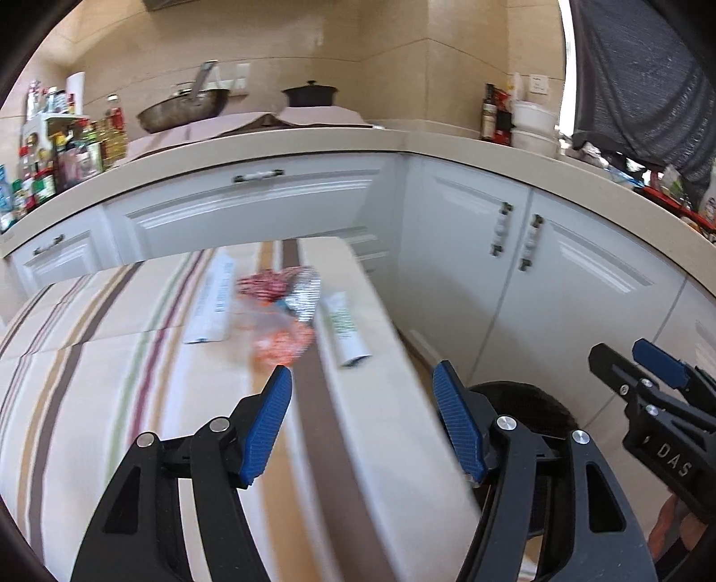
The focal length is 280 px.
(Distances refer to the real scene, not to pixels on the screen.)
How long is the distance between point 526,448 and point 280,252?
1.253ft

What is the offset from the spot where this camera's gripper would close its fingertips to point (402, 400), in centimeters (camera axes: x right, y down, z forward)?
(2.9, 3.7, 5.7)

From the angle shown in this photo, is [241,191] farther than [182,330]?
Yes

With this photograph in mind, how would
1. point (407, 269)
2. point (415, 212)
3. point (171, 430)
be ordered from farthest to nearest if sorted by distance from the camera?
point (407, 269) → point (415, 212) → point (171, 430)

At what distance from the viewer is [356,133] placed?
585 mm

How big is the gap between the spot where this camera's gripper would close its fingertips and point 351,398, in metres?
0.068

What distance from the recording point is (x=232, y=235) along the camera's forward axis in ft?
1.958

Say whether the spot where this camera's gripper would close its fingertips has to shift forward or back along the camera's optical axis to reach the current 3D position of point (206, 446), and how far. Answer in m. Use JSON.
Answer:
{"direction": "back", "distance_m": 0.069}

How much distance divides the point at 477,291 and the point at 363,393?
0.524m

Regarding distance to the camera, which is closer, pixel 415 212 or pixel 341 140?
pixel 341 140

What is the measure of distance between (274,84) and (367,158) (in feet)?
2.146

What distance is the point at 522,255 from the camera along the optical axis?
1.516ft

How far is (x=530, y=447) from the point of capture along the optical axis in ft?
0.200

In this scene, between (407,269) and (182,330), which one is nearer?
(182,330)

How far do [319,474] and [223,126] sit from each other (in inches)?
27.58

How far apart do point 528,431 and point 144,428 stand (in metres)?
0.235

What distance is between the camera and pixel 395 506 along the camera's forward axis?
0.405 feet

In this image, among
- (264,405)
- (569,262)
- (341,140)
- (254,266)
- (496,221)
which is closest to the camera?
(264,405)

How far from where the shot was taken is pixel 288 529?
10.8 centimetres

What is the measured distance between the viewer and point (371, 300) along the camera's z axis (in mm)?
292

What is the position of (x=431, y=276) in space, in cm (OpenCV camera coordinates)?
(20.1, -7.2, 77.4)

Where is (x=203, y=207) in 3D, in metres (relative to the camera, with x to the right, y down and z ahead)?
(-0.364, -0.215, 0.527)

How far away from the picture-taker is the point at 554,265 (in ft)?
1.387

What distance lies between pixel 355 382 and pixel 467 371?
625mm

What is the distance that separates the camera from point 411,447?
0.514ft

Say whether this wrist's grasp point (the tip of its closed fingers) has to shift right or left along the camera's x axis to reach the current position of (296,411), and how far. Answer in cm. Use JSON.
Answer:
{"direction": "left", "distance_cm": 4.5}

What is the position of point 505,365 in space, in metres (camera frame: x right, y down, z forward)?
(0.350, 0.157, 0.590)
